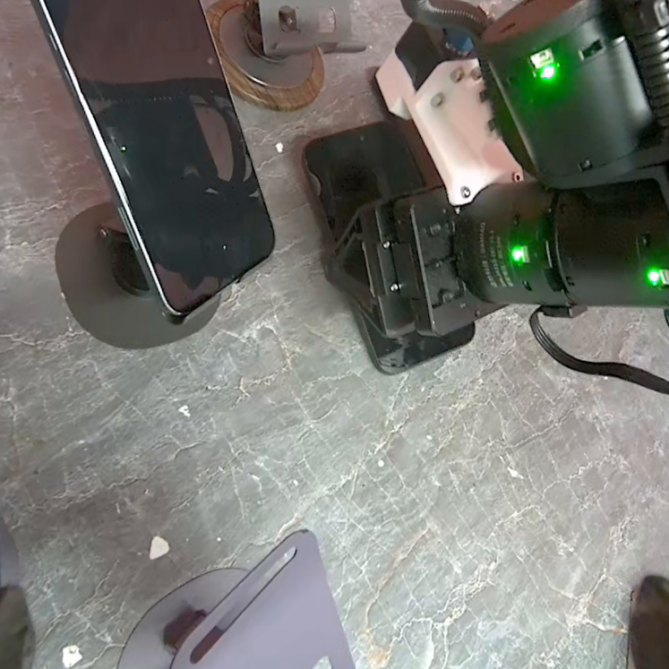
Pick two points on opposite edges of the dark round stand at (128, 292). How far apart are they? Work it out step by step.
Real size: about 8.1 cm
Opposite edges: (59, 234), (183, 338)
Size in the image = sqrt((183 - 59)^2 + (338 - 234)^2) = 162 px
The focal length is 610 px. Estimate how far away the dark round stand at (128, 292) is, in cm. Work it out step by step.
Depth = focal length * real size / size in the image = 610 * 8.1 / 162 = 30.5 cm
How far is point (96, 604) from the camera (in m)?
0.251
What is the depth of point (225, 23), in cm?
42.7
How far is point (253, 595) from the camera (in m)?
0.180
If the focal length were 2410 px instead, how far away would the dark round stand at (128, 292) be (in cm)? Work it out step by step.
Depth = focal length * real size / size in the image = 2410 * 8.1 / 162 = 120.5 cm
